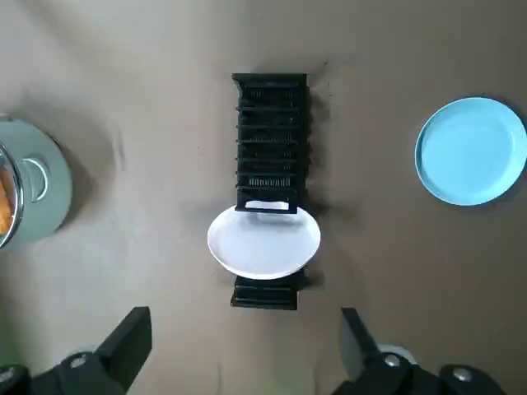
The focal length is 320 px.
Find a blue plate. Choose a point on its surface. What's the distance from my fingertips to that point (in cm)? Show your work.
Where the fingertips would meet: pixel (247, 310), depth ≈ 15.6 cm
Blue plate: pixel (471, 147), depth ≈ 55.7 cm
Forward = object depth - fingertip depth = 55.7 - 15.6 = 40.1 cm
Right of the fingertips ≈ 37.3 cm
Down from the fingertips ≈ -14.5 cm
Total distance = √(forward² + right² + down²) = √(40.1² + 37.3² + (-14.5)²) = 56.7 cm
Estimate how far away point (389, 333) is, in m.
0.626
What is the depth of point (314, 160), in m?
0.588
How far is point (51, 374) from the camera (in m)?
0.094
